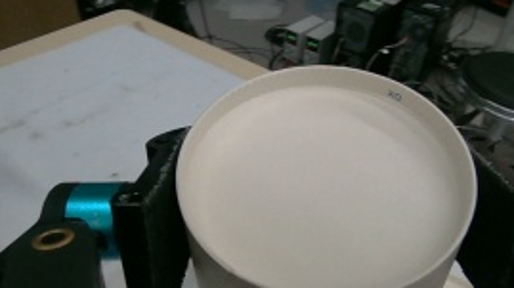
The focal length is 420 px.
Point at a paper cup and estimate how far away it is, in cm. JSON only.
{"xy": [325, 178], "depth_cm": 8.7}
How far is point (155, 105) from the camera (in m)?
0.553
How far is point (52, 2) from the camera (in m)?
1.814
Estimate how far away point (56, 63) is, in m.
0.611
